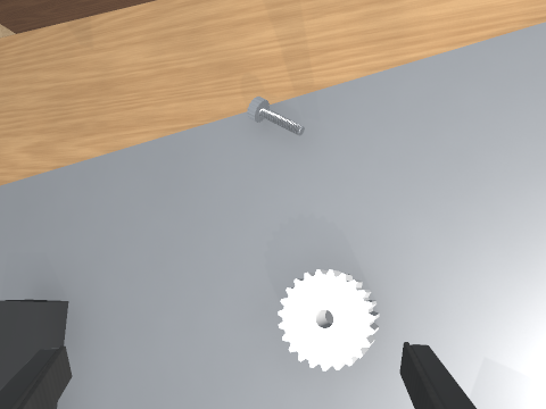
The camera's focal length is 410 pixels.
Question: How much distance separates the camera from the bolt @ (x=263, y=113) (inches)? Just the number.
Answer: 9.5

Question: Could you check if the gear @ (x=314, y=323) is closer to the camera than 10 inches? Write 1 for yes and 0 for no.
Answer: 1

Question: Along the viewing direction, how far away is the block @ (x=23, y=336) (inches)? Just the number.
Answer: 10.0

Question: For this image, determine the depth of the surface at (x=180, y=299). Give it in inches. Just the number.
Answer: 9.8

Question: need distance the block @ (x=23, y=336) to the bolt @ (x=263, y=113)
Give it in inches. Just the number.
Answer: 7.9

Question: Please report the distance between the lens and the surface at (x=101, y=307). Give it in inches. Just the number.
Answer: 10.5

Question: Quick one: the surface at (x=35, y=250) nearer the lens than the surface at (x=297, y=393)? Write 1 for yes and 0 for no.
Answer: 0

